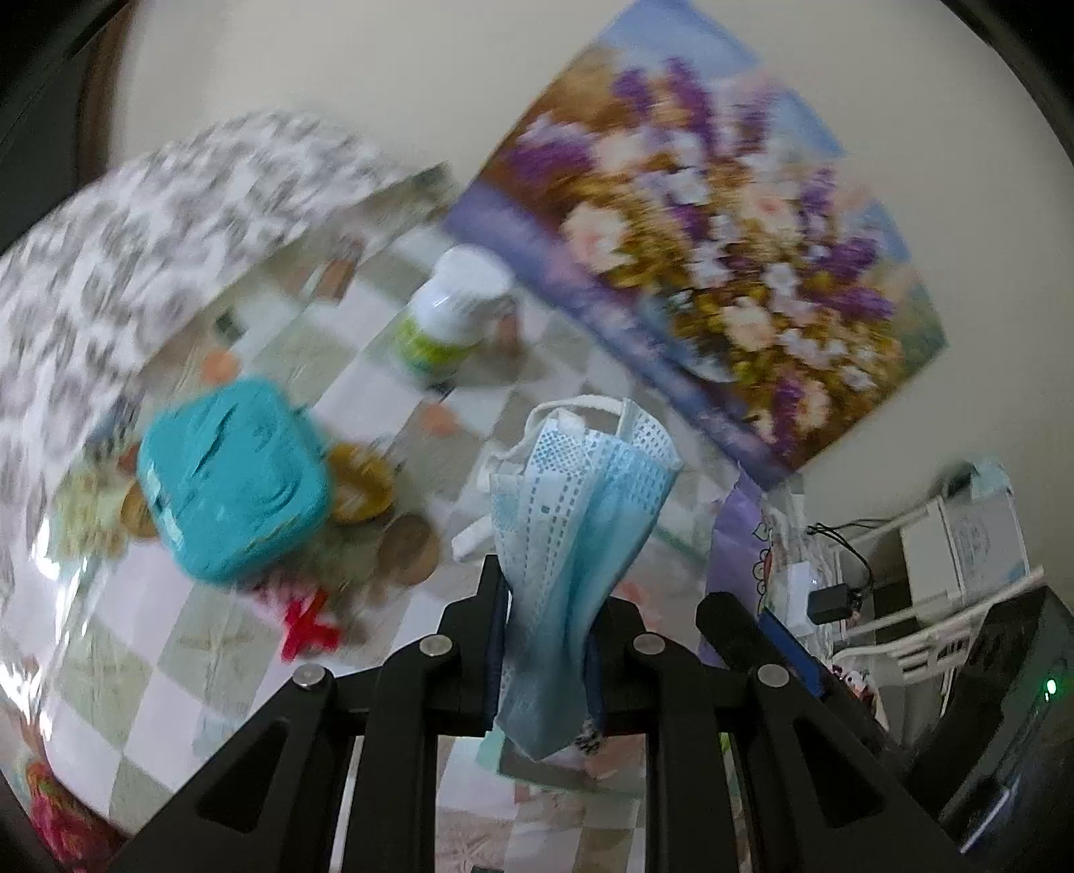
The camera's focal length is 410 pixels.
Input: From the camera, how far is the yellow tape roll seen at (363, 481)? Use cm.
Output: 23.6 cm
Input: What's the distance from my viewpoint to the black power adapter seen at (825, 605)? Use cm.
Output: 44.2 cm
